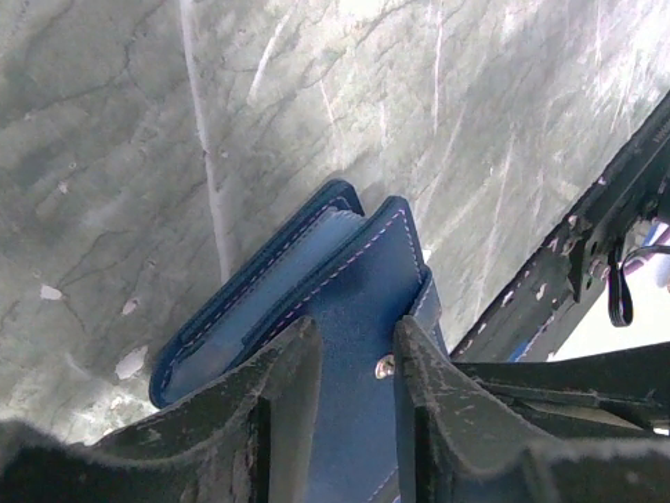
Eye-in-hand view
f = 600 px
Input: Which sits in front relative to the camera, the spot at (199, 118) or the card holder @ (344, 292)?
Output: spot at (199, 118)
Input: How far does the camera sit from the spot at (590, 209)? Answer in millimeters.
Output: 309
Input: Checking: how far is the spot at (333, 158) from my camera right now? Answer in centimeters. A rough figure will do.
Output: 15
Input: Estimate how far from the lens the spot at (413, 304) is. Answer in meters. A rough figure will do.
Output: 0.17
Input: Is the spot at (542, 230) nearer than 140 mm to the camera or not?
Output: No.
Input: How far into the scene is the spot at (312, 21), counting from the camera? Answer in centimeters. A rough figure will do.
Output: 13
